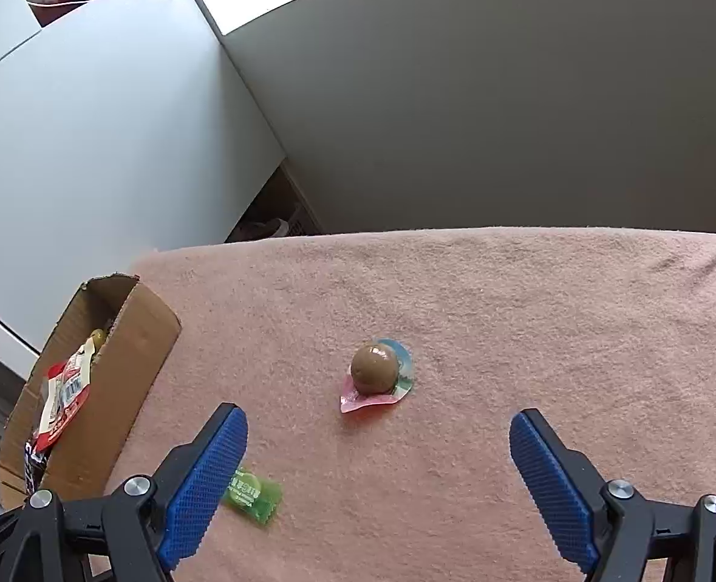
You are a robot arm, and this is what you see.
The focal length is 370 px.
(1) Depth comparison between the surface at x=152, y=272 and the surface at x=64, y=393: which is farther?
Solution: the surface at x=152, y=272
(2) Estimate the distance between the camera and the surface at x=653, y=300. In cm, please.
Solution: around 16.0 cm
(3) Measure how far the surface at x=534, y=123 and the surface at x=152, y=272 are from each other. In cm, please.
Solution: around 62.3 cm
(4) Tell me the distance from the viewpoint to the surface at x=534, y=123. In cm, please.
Solution: around 54.2 cm
(5) Any idea how far the surface at x=348, y=333 is from the surface at x=78, y=186? In cm, please.
Solution: around 45.5 cm
